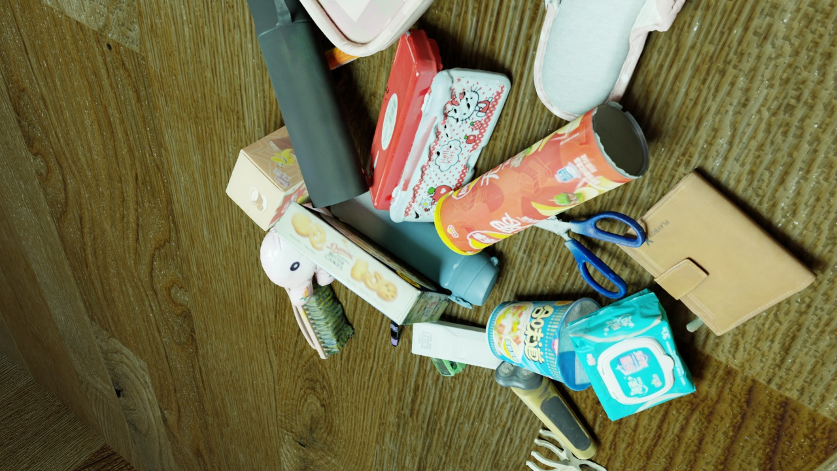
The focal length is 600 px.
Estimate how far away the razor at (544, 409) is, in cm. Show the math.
Edge pixels: (500, 362), (596, 452)
Physical size parallel to the image plane: about 16.4 cm
Size in the image = sqrt((596 - 500)^2 + (452 - 362)^2) = 132 px
Distance = focal length * physical size / size in the image = 600 * 16.4 / 132 = 74.5 cm
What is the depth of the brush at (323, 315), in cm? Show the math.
Edge pixels: (313, 282), (347, 342)
Physical size parallel to the image plane: about 10.8 cm
Size in the image = sqrt((347 - 313)^2 + (342 - 282)^2) = 69 px
Distance = focal length * physical size / size in the image = 600 * 10.8 / 69 = 93.9 cm
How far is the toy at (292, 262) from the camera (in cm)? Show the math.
Edge pixels: (267, 232), (329, 284)
Physical size parallel to the image plane: about 11.2 cm
Size in the image = sqrt((329 - 267)^2 + (284 - 232)^2) = 81 px
Distance = focal length * physical size / size in the image = 600 * 11.2 / 81 = 83.0 cm
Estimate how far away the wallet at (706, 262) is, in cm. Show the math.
Edge pixels: (654, 205), (771, 307)
Physical size parallel to the image plane: about 14.0 cm
Size in the image = sqrt((771 - 654)^2 + (307 - 205)^2) = 155 px
Distance = focal length * physical size / size in the image = 600 * 14.0 / 155 = 54.2 cm
